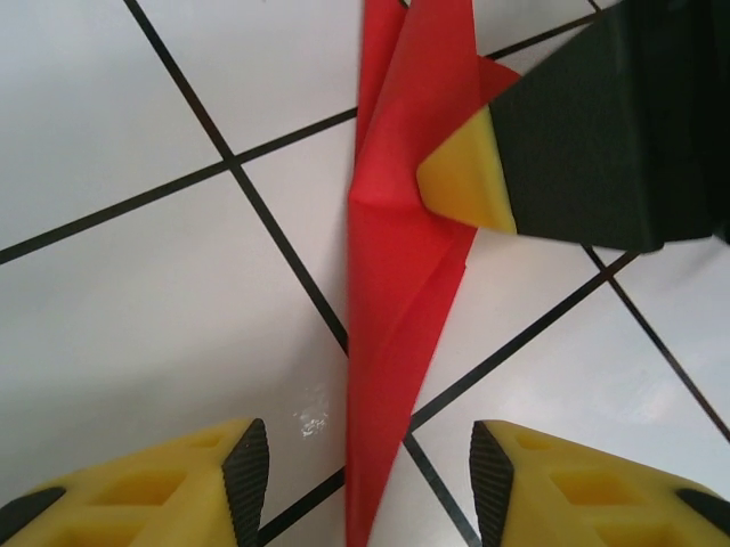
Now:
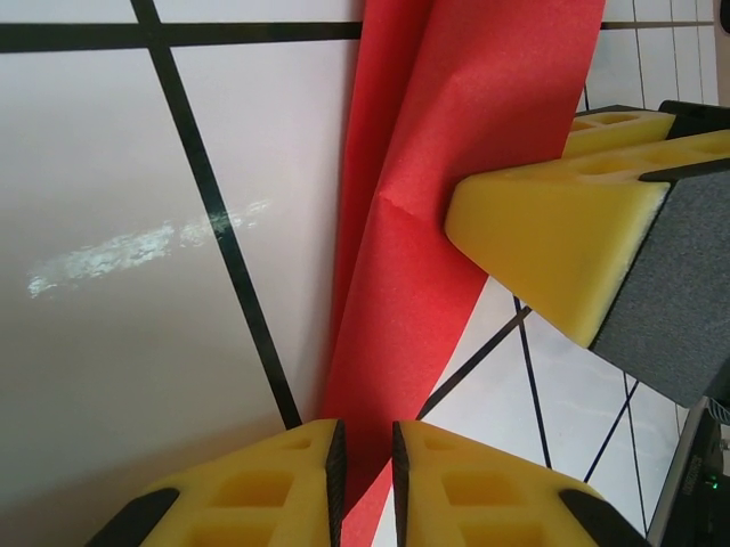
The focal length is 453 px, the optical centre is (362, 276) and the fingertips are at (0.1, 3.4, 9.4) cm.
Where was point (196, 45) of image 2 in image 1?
[257, 157]
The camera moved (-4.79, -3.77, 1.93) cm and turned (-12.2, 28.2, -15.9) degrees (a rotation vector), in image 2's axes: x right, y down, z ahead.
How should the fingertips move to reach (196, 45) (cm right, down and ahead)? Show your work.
Same point in image 1: (257, 157)
Lens distortion: small
Without the rotation = (257, 157) rotated by (12.2, -28.2, 15.9) degrees = (13, -82)
Shift in x = 13 - 196 = -183 px
Pixels from centre = 13 - 362 = -349 px
Depth = (focal length * move right - pixels from centre * move ahead) / shift = (453 * (-4.79) - (-349) * 1.93) / (-183) = (-2169.87 - (-673.57)) / (-183) = -1496.3 / (-183) = 8.2 cm
Right of the camera = (x - centre x) * depth / focal length = (196 - 362) * 8.2 / 453 = -3.0 cm
Down from the camera = (y - centre y) * depth / focal length = (45 - 276) * 8.2 / 453 = -4.2 cm
From the fingertips = (right, down, depth) - fingertips = (-3.0, -4.2, 8.2) - (0.1, 3.4, 9.4) = (-3.1, -7.6, -1.2) cm
Between the fingers? no
